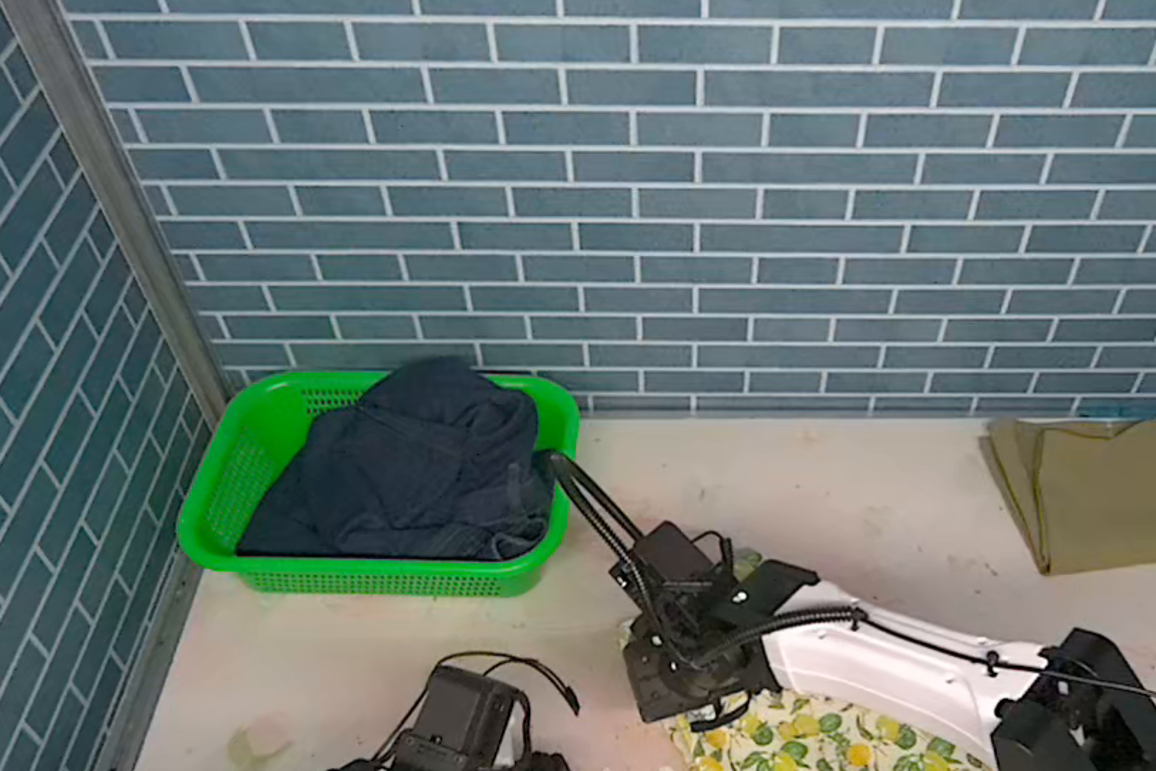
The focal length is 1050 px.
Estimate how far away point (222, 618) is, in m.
1.06
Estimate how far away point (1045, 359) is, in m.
1.22
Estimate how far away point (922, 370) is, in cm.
123.4
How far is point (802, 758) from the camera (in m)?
0.95
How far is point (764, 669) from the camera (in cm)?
69.4
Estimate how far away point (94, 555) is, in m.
1.00
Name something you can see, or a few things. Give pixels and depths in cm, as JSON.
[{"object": "dark navy skirt", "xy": [440, 460], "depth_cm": 110.9}, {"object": "olive green skirt", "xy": [1129, 491], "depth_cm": 115.4}]
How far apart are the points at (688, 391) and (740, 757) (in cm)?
48.4
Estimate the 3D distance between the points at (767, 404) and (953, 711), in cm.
73.8
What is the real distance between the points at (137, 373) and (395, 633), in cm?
39.7
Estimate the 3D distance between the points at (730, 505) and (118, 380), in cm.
64.3
